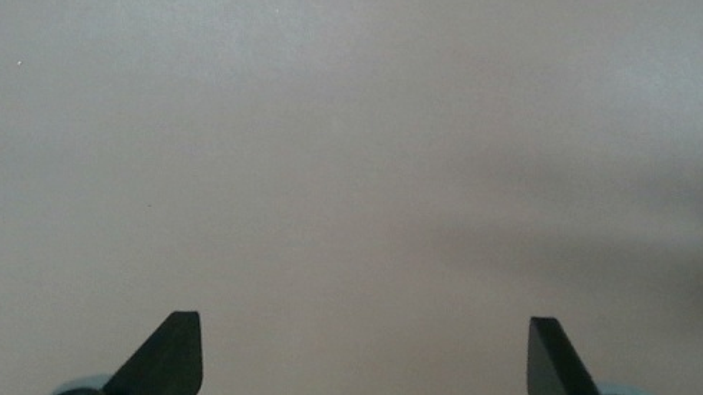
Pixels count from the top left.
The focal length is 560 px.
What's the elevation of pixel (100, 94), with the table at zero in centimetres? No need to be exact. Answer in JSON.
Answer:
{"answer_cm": 0}
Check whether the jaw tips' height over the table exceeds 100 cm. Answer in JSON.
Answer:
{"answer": false}
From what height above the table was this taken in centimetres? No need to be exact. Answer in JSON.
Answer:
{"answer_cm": 60}
